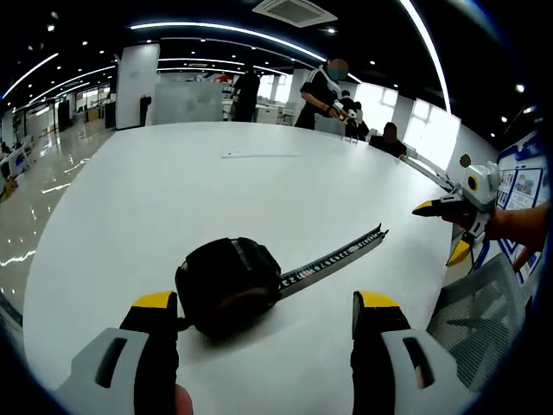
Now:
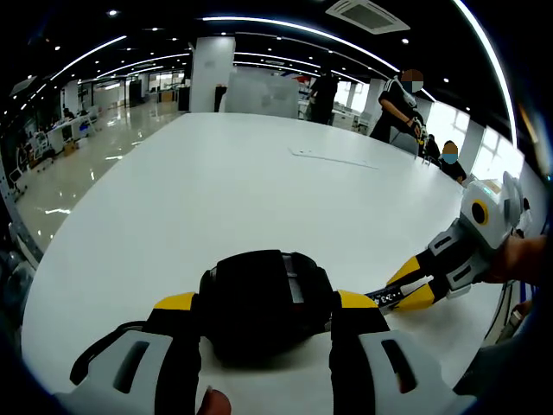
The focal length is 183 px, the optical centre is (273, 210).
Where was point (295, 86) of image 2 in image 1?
[218, 87]
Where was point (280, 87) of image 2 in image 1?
[203, 90]
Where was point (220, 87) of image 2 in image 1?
[145, 98]
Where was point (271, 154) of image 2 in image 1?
[203, 160]
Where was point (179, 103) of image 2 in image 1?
[105, 120]
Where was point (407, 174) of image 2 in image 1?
[334, 156]
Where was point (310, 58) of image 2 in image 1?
[233, 56]
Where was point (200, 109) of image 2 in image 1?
[127, 123]
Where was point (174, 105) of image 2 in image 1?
[101, 123]
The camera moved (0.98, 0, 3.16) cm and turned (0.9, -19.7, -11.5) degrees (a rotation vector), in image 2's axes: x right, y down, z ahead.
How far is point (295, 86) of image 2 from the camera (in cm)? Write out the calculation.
In image 1: (218, 87)
Lens distortion: too large to triangulate
Depth ≈ 91.7 cm
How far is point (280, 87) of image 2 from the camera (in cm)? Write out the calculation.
In image 1: (203, 90)
Lens distortion: too large to triangulate
Depth ≈ 91.4 cm
